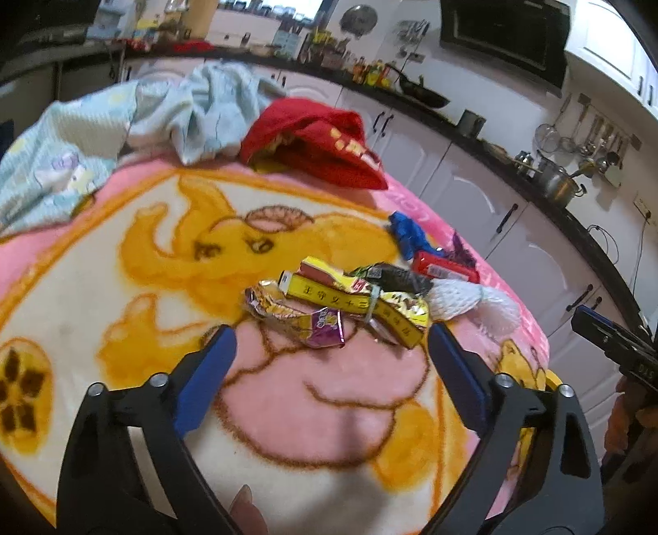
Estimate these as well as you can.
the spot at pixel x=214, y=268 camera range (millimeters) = 198
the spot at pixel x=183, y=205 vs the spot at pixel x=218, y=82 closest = spot at pixel x=183, y=205
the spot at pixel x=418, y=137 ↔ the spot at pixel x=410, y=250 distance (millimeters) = 906
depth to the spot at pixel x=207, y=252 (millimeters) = 208
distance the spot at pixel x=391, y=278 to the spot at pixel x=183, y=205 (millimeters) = 229
